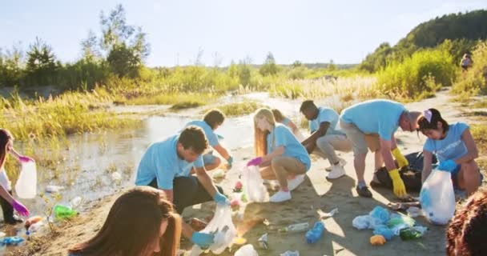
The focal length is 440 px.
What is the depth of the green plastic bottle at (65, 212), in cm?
503.5
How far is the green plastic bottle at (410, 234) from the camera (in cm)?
373.6
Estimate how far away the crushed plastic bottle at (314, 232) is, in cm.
391.0
